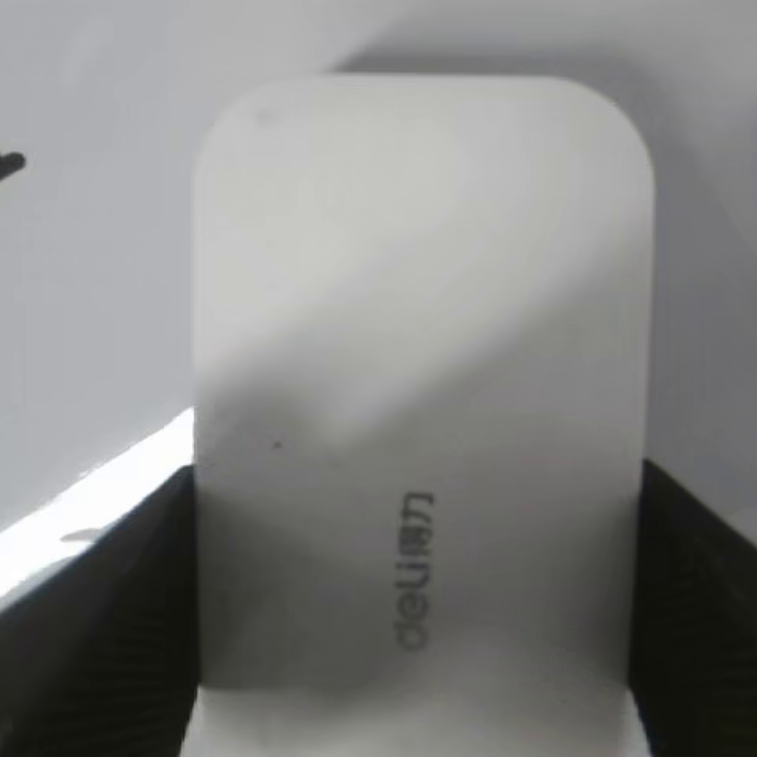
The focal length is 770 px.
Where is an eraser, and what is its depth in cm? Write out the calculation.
Location: (420, 395)
Endpoints: (195, 415), (643, 416)
Size in pixels = sqrt((643 - 195)^2 + (416 - 415)^2) = 448 px
Actual size: about 6.0 cm
Depth = focal length * actual size / size in pixels = 770 * 6.0 / 448 = 10.3 cm
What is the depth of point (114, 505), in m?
0.160
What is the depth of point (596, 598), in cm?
10.4
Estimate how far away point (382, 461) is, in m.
0.103
